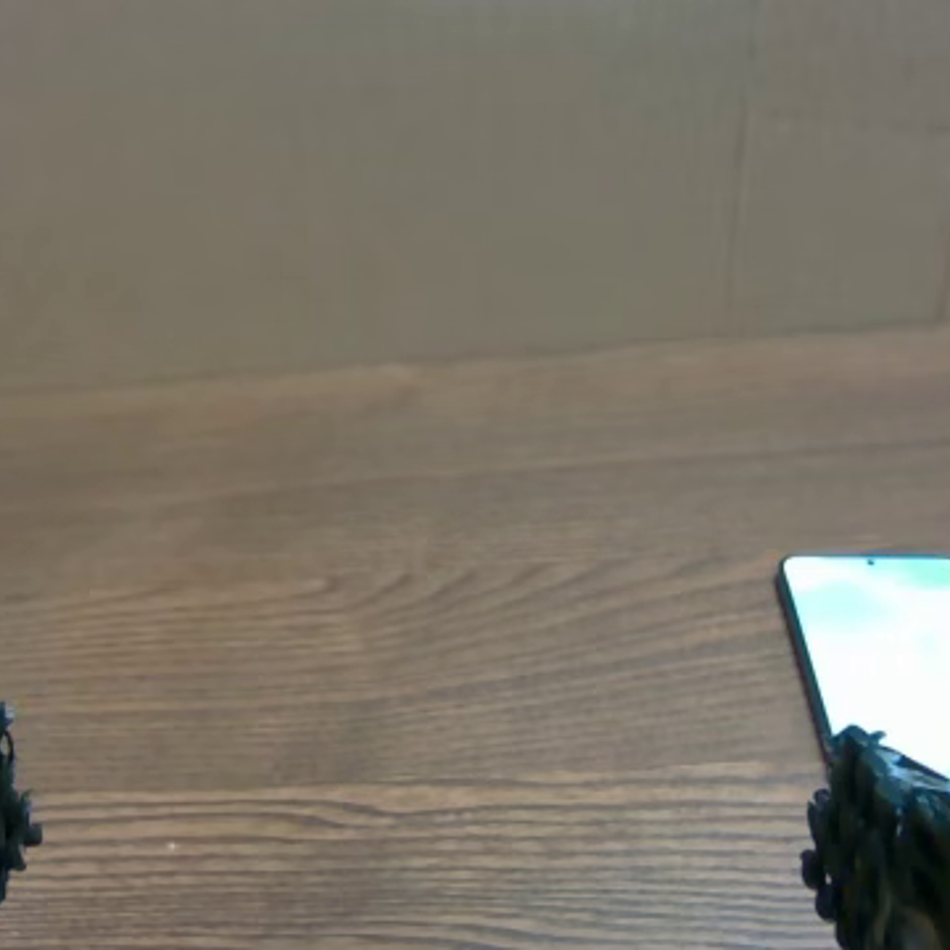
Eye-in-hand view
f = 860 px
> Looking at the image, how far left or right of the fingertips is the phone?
right by 17.3 cm
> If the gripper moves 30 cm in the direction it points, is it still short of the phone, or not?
no
